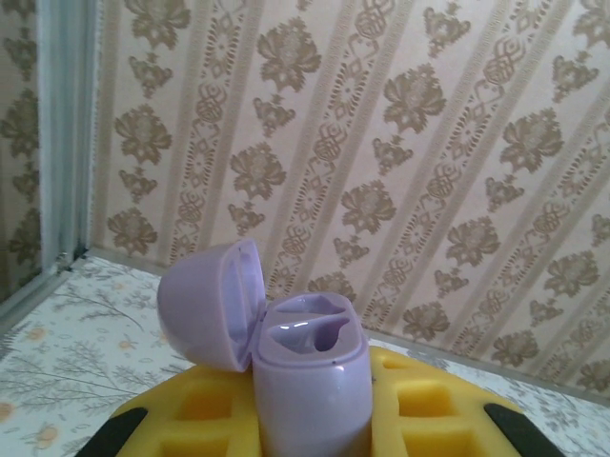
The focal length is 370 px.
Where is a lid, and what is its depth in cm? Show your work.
Pixel: (211, 295)
Endpoints: (202, 252), (224, 368)
Span in the image = √((224 − 202)² + (368 − 252)²) = 118 px
True span ≈ 2.2 cm
Depth = focal length × true span ÷ span in the image = 370 × 2.2 ÷ 118 = 6.9 cm
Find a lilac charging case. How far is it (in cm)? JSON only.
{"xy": [303, 343], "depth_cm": 7.4}
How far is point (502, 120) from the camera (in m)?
0.402
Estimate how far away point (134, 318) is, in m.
0.402
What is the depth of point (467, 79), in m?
0.387
